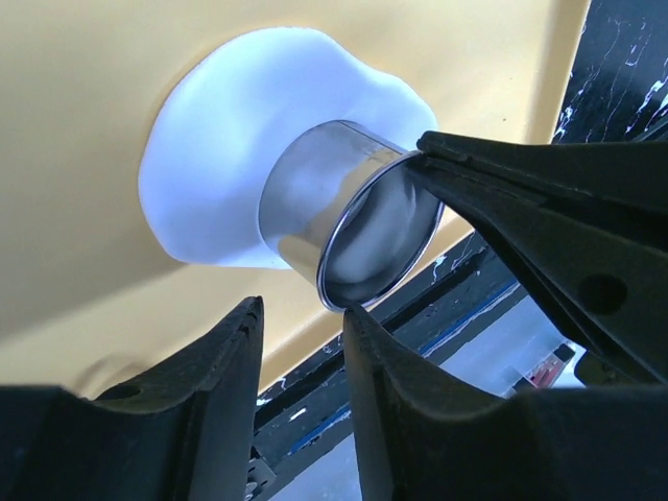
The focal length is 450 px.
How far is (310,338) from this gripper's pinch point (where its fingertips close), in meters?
0.10

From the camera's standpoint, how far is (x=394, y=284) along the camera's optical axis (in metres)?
0.17

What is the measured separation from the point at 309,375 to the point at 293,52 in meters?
0.21

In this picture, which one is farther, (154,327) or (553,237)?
(154,327)

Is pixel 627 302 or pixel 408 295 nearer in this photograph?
pixel 627 302

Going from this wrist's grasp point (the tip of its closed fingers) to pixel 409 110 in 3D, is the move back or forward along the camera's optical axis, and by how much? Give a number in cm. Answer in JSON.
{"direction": "forward", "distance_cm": 2.3}

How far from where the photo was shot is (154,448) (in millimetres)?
47

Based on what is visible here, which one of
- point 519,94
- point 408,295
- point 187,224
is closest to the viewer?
point 187,224

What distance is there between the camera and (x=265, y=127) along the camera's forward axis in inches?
5.41

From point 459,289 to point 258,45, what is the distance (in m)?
0.27

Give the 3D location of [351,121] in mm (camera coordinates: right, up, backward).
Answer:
(6, 44, -156)

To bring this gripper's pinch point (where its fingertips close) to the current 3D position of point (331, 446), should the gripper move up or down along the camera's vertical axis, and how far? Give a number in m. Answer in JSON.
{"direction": "down", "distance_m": 0.151}

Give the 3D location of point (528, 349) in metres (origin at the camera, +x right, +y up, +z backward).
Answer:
(0.285, -0.145, -0.675)

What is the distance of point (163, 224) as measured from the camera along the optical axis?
5.37 inches

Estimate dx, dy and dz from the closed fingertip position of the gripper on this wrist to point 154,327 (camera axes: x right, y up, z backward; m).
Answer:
(-0.056, -0.010, -0.016)

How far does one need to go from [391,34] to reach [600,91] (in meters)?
0.20

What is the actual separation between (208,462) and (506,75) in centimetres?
20.0

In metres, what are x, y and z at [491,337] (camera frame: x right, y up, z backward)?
(0.166, -0.093, -0.489)

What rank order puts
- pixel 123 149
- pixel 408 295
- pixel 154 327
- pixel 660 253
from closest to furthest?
pixel 660 253
pixel 123 149
pixel 154 327
pixel 408 295

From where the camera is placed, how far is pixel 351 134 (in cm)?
14.8

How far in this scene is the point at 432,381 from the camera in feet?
0.27

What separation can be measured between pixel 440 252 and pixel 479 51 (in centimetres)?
12.0

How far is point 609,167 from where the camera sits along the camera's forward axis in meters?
0.10

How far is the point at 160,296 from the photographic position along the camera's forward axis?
0.517ft

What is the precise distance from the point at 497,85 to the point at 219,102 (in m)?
0.14

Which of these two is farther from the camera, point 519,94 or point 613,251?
point 519,94

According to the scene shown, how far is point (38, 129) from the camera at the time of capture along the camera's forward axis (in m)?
0.10
